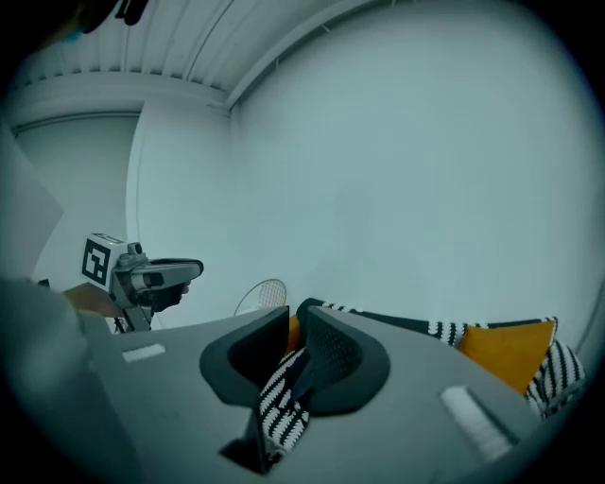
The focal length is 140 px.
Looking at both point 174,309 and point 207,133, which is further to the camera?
point 207,133

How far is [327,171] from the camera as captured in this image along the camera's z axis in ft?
2.813

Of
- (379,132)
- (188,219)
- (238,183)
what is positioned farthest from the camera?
(238,183)

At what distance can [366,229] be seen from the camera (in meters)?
0.751

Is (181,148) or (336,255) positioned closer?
(336,255)

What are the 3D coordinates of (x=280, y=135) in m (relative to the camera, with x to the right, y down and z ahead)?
(-0.171, -0.888, 1.065)

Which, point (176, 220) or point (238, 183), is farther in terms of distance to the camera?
point (238, 183)

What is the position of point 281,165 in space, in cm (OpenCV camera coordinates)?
(-15.5, -59.8, 108.8)

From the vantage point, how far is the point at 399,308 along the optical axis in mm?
649

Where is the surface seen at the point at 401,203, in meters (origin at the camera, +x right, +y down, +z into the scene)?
(0.503, -0.177, 0.616)

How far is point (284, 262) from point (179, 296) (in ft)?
3.165

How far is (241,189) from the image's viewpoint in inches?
56.18

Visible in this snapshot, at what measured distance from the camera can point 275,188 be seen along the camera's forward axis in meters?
1.143

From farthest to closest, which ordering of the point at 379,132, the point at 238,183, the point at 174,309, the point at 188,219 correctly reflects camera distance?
the point at 238,183 > the point at 188,219 > the point at 174,309 > the point at 379,132

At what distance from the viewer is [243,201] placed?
1.418 meters

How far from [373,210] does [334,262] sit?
0.398 metres

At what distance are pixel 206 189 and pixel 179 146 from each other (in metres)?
0.560

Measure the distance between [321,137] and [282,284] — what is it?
1.159m

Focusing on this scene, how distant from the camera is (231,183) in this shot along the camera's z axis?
148.3 cm

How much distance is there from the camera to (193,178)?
1198 millimetres

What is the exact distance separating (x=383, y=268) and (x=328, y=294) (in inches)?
16.03

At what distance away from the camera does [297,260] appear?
3.497 ft

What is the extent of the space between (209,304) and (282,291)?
2.382 feet
